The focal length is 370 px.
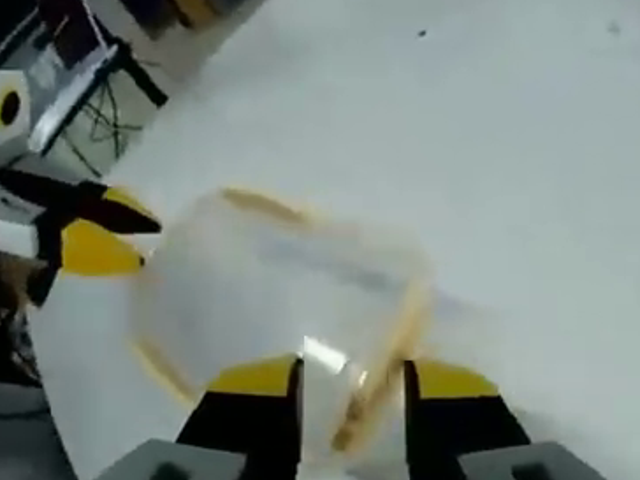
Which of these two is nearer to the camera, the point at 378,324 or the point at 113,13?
the point at 378,324

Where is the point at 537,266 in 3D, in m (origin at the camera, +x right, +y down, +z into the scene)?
(0.117, 0.017, 0.179)

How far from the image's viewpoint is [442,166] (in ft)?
0.808

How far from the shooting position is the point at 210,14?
434.3cm

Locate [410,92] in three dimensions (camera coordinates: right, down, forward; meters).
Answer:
(0.080, -0.130, 0.305)

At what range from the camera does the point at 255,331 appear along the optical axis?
248 mm

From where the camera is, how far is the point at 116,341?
32.7cm

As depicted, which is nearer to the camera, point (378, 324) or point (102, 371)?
point (378, 324)

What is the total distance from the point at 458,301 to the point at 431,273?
2.5 centimetres

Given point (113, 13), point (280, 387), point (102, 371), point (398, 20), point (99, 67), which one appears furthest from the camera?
point (113, 13)

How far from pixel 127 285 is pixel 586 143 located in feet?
1.433

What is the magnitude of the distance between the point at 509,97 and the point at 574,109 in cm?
5.4

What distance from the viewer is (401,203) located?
0.812ft

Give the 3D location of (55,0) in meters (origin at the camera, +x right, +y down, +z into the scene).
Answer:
(-0.599, -0.492, 0.533)

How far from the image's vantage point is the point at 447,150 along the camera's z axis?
0.252 meters

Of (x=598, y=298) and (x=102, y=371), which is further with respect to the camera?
(x=102, y=371)

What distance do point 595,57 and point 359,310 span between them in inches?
10.95

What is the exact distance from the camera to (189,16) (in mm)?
4297

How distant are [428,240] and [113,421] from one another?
1.017 feet

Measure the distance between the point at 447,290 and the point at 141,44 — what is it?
582.1cm

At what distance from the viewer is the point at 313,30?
489 millimetres

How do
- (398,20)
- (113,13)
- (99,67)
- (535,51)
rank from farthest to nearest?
(113,13) > (99,67) > (398,20) > (535,51)

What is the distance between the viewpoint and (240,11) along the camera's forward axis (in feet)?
13.103
